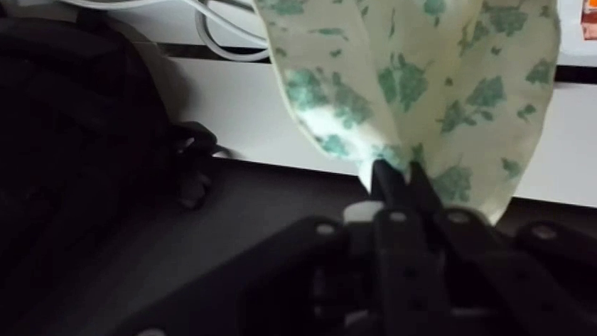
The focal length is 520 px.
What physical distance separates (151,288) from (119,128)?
19.2 centimetres

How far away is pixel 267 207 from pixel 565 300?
0.59 meters

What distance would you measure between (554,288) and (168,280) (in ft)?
1.88

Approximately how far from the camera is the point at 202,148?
28.38 inches

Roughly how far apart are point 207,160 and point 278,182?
10.9 centimetres

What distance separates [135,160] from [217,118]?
0.402 ft

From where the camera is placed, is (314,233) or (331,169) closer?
(314,233)

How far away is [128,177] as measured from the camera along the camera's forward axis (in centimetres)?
60.8

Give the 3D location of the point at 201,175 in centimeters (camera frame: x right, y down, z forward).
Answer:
(-13.2, 1.0, 71.1)

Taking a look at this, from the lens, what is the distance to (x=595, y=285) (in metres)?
0.11

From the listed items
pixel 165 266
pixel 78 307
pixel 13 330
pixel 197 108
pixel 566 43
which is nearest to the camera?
pixel 566 43

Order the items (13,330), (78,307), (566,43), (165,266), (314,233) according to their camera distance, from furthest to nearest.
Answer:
(165,266)
(78,307)
(13,330)
(566,43)
(314,233)

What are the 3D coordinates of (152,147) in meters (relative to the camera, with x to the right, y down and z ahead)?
(-0.184, -0.026, 0.660)

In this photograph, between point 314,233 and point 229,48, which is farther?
point 229,48

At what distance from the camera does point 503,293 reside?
9.4 cm

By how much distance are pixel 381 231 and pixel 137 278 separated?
1.826 feet

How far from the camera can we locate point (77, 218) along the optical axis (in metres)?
0.55

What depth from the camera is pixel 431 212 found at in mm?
135

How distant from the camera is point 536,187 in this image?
58.8 cm

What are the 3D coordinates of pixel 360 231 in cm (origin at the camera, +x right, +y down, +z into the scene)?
(1.6, 1.6, 13.1)

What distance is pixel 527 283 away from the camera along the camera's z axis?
0.10 m

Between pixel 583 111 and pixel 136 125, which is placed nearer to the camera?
pixel 583 111

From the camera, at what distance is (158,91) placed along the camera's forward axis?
0.69 metres
